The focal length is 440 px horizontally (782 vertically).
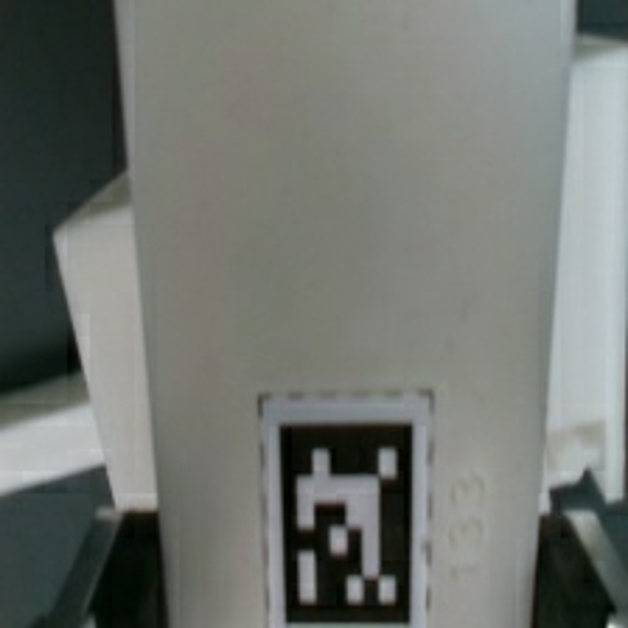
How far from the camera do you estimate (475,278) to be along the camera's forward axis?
0.069m

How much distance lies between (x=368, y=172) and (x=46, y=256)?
0.241 meters

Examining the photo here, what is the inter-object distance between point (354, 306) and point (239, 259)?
0.019 m

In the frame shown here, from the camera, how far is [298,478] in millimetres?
75

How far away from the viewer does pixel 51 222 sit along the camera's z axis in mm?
244

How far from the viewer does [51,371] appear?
26.0 cm

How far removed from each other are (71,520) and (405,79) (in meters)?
0.289

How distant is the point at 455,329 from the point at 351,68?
0.028m

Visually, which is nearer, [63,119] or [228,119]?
[228,119]

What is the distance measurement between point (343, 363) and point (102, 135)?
20.6 cm

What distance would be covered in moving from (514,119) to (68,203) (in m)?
0.240

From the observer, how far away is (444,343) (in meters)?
0.071

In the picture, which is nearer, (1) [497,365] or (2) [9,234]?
(1) [497,365]

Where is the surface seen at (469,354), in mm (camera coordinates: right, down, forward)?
(24, 4, 71)

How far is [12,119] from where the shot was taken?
0.233 metres

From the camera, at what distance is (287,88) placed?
0.215ft

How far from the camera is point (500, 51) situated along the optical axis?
0.064 meters

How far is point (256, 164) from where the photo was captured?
0.221 ft

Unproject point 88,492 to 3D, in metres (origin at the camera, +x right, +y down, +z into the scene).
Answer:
(-0.142, 0.064, 0.274)

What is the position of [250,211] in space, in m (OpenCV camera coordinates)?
(-0.010, -0.008, 0.068)
